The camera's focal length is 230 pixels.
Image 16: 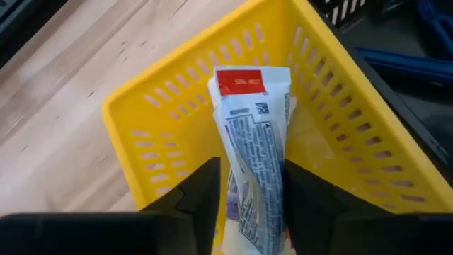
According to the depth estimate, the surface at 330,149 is 0.142 m from the camera.
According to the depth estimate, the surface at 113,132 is 0.113 m from the camera.
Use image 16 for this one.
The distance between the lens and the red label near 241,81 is 0.088 m.
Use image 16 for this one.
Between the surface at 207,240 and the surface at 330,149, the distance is 0.099 m.
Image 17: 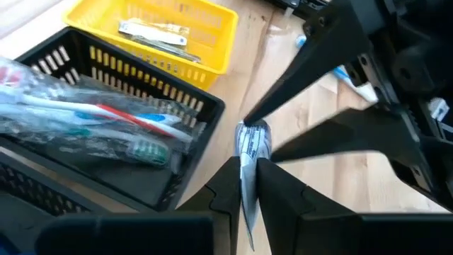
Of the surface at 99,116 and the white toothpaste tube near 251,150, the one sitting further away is the surface at 99,116.
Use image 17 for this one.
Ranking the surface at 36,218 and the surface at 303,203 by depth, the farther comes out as the surface at 36,218.
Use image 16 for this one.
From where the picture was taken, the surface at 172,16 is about 0.182 m away.
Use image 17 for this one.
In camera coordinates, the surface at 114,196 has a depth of 0.144 m.
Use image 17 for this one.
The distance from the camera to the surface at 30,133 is 0.150 m.
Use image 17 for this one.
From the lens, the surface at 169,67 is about 0.222 m away.
